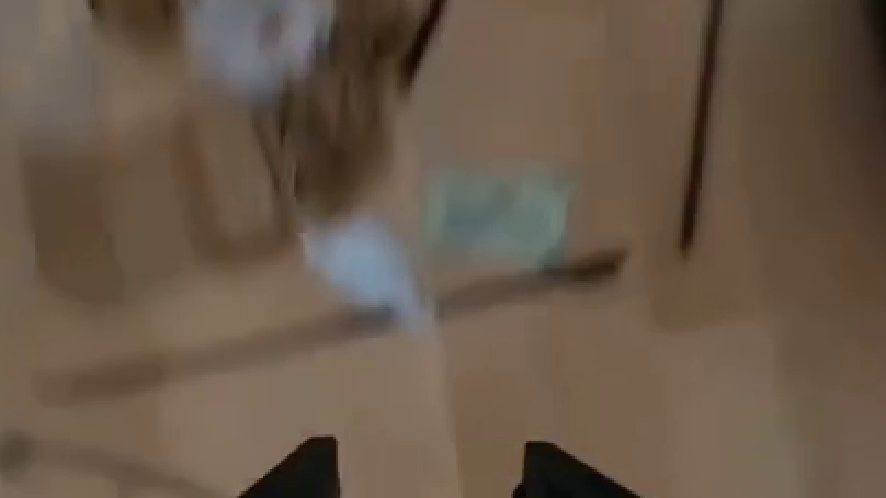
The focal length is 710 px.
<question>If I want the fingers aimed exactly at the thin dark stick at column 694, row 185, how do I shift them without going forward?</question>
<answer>right 12 cm and up 2 cm</answer>
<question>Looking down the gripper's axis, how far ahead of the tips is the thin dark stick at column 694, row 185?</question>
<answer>19 cm</answer>
